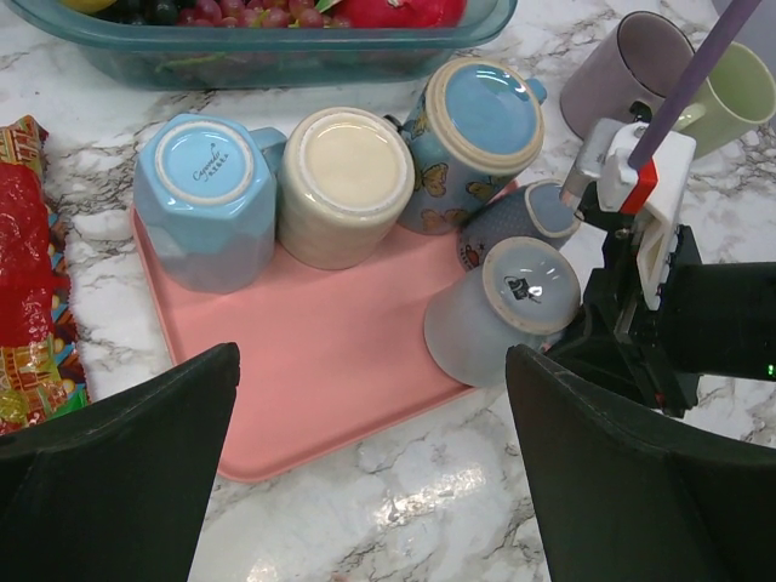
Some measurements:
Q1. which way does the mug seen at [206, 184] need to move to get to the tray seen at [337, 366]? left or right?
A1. right

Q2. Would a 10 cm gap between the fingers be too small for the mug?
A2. no

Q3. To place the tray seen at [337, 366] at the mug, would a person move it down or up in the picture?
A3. up

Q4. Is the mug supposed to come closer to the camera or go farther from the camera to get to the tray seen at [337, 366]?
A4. farther

